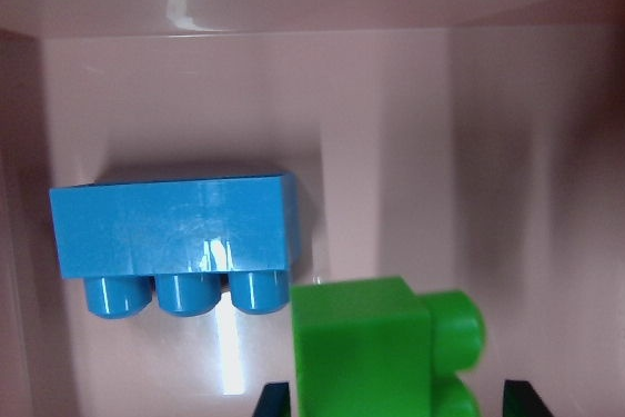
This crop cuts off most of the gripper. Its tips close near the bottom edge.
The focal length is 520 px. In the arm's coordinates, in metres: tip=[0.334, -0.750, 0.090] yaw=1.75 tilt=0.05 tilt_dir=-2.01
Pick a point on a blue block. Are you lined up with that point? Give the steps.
Blue block: at (183, 234)
Going straight down, the gripper lands at: (395, 406)
Offset right in the picture ~ -0.082 m
Offset up in the picture ~ 0.050 m
Picture right, in the arm's axes = (cos(yaw), sin(yaw)) = (cos(1.75), sin(1.75)) = (-0.178, 0.984)
Picture up, in the arm's axes = (-sin(yaw), cos(yaw)) = (-0.984, -0.178)
Move = offset right * picture right + offset up * picture up = -0.082 * (-0.178, 0.984) + 0.050 * (-0.984, -0.178) = (-0.035, -0.090) m
Goal = tip + move = (0.334, -0.750) + (-0.035, -0.090) = (0.299, -0.840) m
Length of the move = sqrt((-0.035)**2 + (-0.090)**2) = 0.097 m
Lined up (within 0.02 m)? 0.097 >= 0.02, so no
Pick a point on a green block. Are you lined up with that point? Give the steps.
Green block: at (381, 348)
Going straight down, the gripper lands at: (395, 406)
Offset right in the picture ~ -0.003 m
Offset up in the picture ~ 0.027 m
Picture right, in the arm's axes = (cos(yaw), sin(yaw)) = (cos(1.75), sin(1.75)) = (-0.178, 0.984)
Picture up, in the arm's axes = (-sin(yaw), cos(yaw)) = (-0.984, -0.178)
Move = offset right * picture right + offset up * picture up = -0.003 * (-0.178, 0.984) + 0.027 * (-0.984, -0.178) = (-0.026, -0.008) m
Goal = tip + move = (0.334, -0.750) + (-0.026, -0.008) = (0.308, -0.758) m
Length of the move = sqrt((-0.026)**2 + (-0.008)**2) = 0.027 m
Lined up (within 0.02 m)? 0.027 >= 0.02, so no
